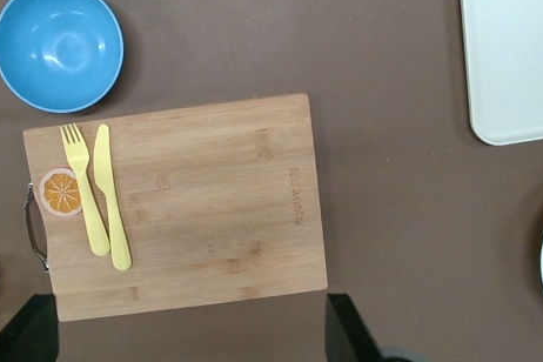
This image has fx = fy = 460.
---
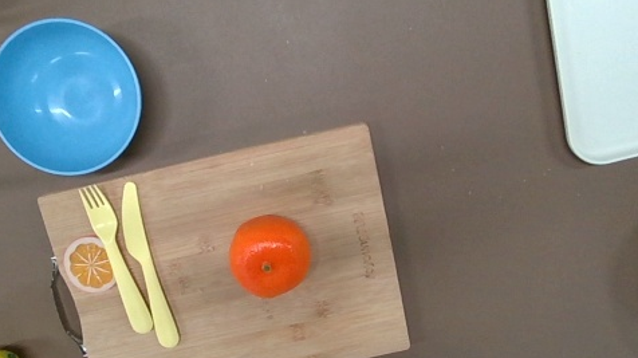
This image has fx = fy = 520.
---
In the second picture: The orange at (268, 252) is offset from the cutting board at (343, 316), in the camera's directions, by 0.075 m to the left, 0.075 m up and 0.071 m back.
